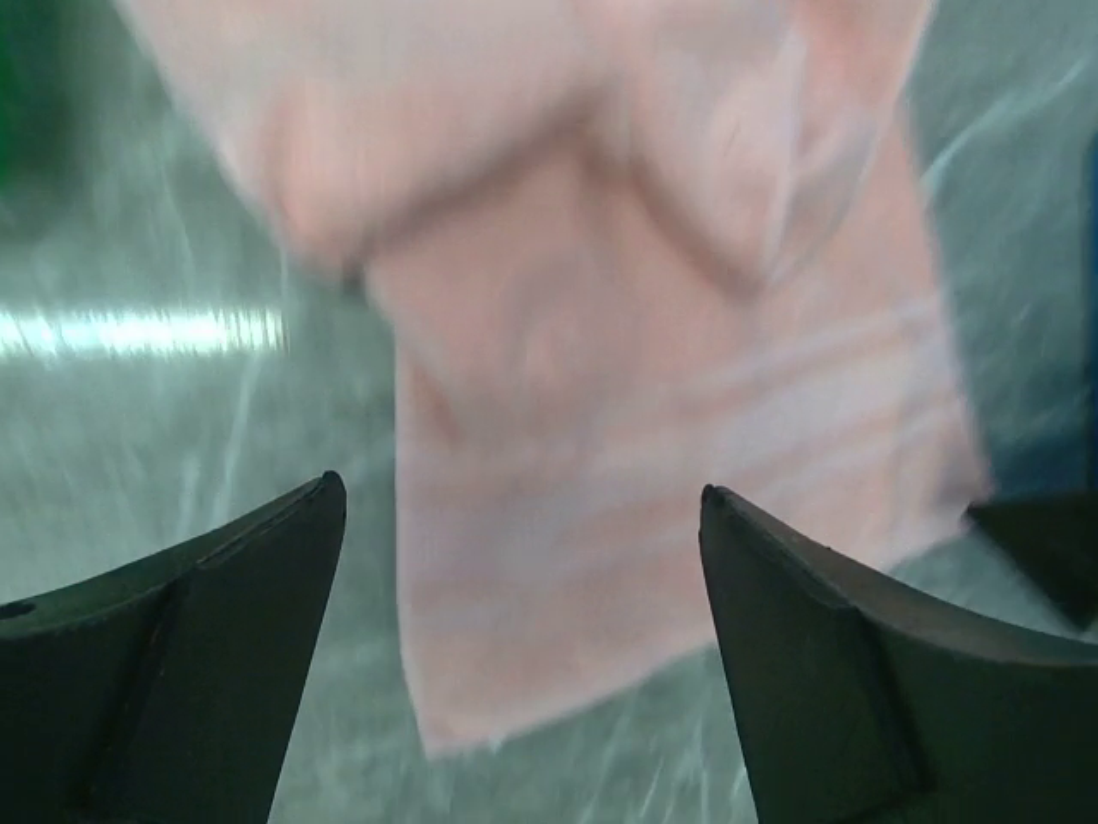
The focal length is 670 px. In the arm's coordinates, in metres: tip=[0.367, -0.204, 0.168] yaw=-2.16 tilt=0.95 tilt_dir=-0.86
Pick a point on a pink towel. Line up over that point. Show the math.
Pink towel: pixel (635, 224)
Where the gripper would land: (414, 462)
Offset right in the picture ~ 0.101 m
Offset up in the picture ~ 0.113 m
Picture right, in the arm's axes = (cos(yaw), sin(yaw)) = (cos(-2.16), sin(-2.16)) = (-0.556, -0.831)
Picture up, in the arm's axes = (-sin(yaw), cos(yaw)) = (0.831, -0.556)
Move = offset right * picture right + offset up * picture up = 0.101 * (-0.556, -0.831) + 0.113 * (0.831, -0.556) = (0.038, -0.147) m
New position = tip + move = (0.367, -0.204) + (0.038, -0.147) = (0.405, -0.351) m
Length of the move = sqrt(0.038**2 + (-0.147)**2) = 0.152 m
Lined up already (within 0.02 m)? 0.152 >= 0.02, so no
